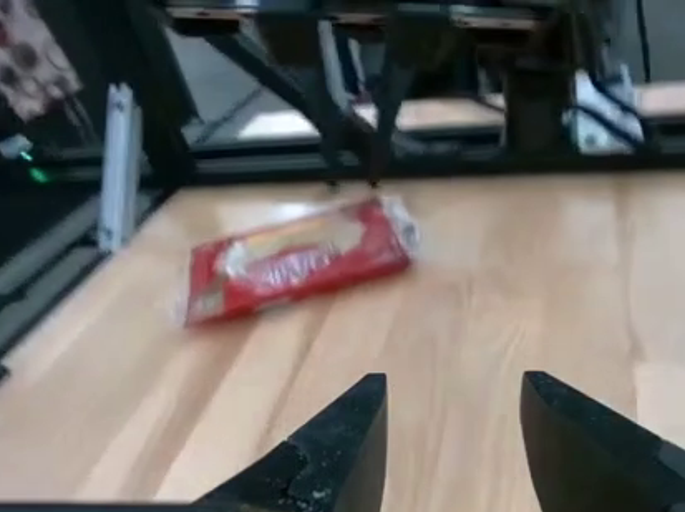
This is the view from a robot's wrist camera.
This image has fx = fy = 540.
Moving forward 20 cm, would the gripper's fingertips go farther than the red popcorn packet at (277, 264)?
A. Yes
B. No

B.

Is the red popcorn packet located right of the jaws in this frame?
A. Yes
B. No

B.

